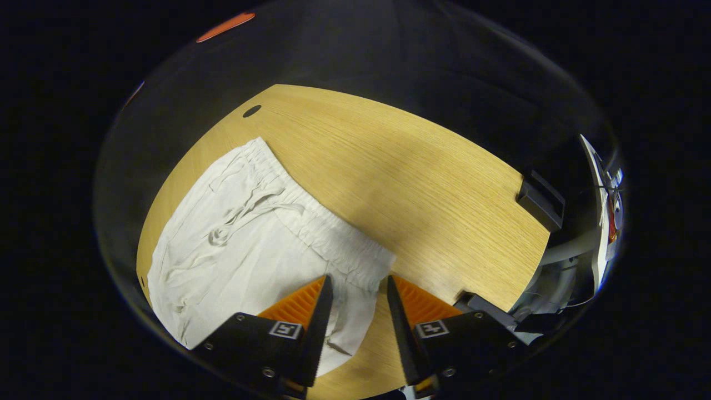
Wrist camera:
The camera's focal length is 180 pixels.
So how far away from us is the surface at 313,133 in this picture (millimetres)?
240
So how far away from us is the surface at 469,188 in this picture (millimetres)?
170
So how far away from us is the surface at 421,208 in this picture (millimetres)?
168
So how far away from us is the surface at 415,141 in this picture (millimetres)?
209
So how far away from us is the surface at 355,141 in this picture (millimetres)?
220
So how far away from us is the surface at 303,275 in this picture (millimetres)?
144
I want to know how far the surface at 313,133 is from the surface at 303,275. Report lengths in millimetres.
217
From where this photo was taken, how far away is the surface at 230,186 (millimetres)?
208
